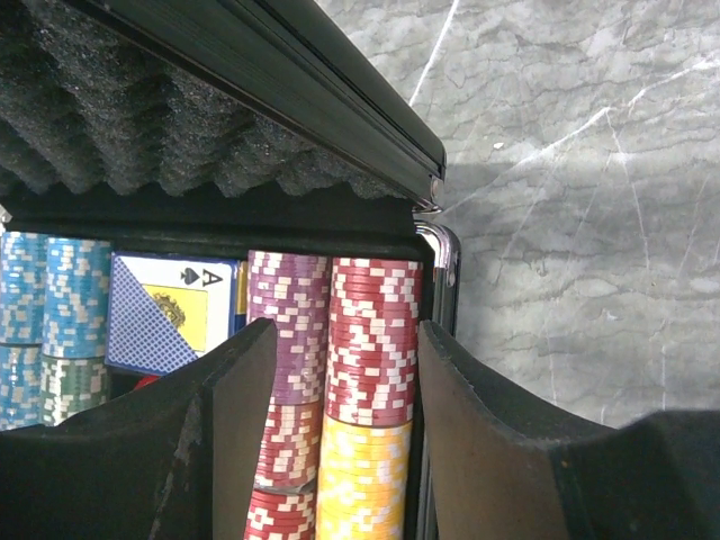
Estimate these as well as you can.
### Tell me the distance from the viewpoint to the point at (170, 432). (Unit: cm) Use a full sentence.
Seen from the camera, the point at (170, 432) lies at a depth of 7.2 centimetres.

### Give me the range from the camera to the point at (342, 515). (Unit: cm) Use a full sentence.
In this image, the depth of the point at (342, 515) is roughly 20.1 centimetres.

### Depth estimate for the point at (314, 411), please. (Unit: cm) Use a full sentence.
The point at (314, 411) has a depth from the camera of 22.3 centimetres.

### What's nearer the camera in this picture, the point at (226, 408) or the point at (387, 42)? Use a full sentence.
Looking at the point at (226, 408) and the point at (387, 42), the camera sits closer to the point at (226, 408).

